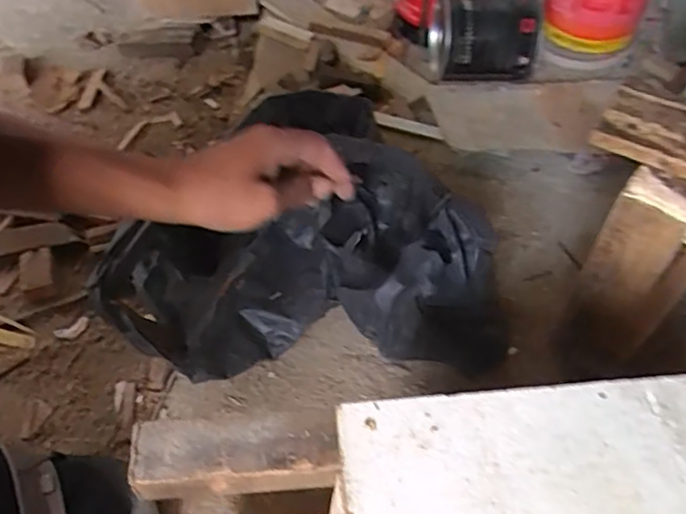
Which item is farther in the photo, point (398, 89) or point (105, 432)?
point (398, 89)

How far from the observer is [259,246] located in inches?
22.51

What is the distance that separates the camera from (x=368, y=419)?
0.957 ft

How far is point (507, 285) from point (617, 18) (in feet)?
1.68

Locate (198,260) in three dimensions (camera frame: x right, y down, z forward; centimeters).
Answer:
(-13.9, 0.5, 60.2)

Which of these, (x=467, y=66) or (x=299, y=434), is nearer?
(x=299, y=434)

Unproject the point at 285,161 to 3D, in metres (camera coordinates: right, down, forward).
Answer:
(-0.042, -0.069, 0.463)

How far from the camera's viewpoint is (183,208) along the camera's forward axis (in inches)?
16.94

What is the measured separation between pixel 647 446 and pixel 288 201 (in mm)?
280

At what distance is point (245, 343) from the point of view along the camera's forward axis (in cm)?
55.4

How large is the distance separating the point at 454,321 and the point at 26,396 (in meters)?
0.41

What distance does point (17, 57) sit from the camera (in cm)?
97.3

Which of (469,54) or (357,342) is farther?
(469,54)

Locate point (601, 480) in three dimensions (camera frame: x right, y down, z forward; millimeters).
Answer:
(121, 105, 274)

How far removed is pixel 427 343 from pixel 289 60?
22.10 inches

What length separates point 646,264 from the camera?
0.47 m

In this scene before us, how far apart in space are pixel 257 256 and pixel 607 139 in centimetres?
30.4

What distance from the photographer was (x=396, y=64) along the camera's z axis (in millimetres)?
910

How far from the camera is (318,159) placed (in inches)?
18.35

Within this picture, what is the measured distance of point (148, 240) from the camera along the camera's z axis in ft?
1.95

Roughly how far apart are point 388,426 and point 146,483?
115mm

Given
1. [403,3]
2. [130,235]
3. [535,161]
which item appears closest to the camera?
[130,235]

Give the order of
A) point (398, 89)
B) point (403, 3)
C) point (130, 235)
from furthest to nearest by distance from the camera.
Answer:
point (403, 3) > point (398, 89) > point (130, 235)
